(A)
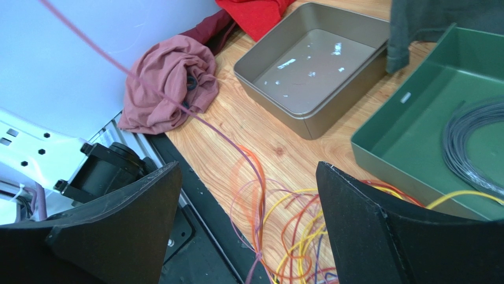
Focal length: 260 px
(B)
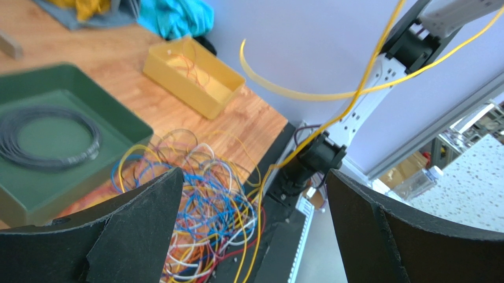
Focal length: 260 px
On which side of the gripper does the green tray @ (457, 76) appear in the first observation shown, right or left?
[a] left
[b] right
b
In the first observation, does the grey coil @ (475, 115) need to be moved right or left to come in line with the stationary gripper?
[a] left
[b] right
a
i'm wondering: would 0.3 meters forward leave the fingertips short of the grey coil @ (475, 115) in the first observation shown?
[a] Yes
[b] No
b
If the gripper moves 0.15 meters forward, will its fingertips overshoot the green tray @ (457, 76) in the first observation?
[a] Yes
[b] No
b
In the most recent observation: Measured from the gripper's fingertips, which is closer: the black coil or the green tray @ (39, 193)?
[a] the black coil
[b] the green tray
b
